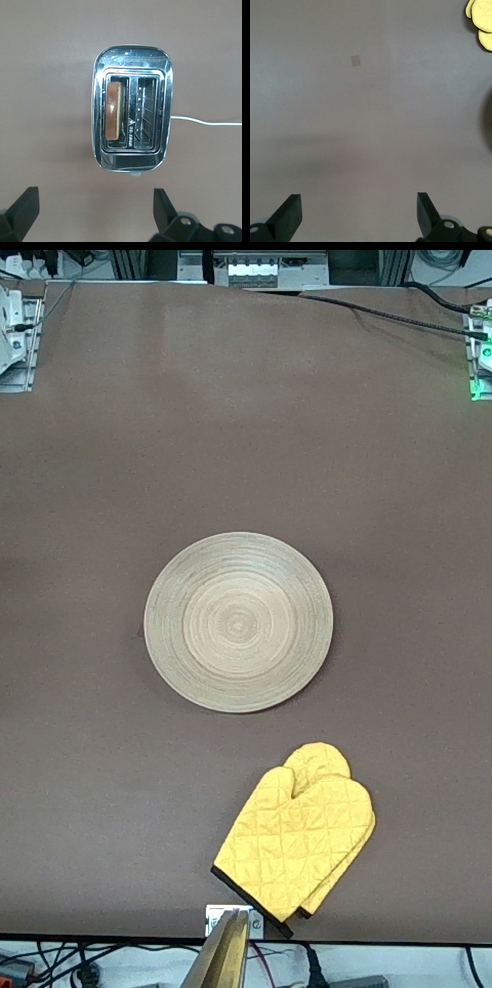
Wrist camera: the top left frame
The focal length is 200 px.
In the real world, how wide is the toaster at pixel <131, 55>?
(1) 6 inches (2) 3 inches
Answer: (1)
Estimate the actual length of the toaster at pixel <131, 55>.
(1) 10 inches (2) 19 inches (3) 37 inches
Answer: (1)
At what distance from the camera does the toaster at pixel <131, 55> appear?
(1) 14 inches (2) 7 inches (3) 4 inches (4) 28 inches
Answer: (1)
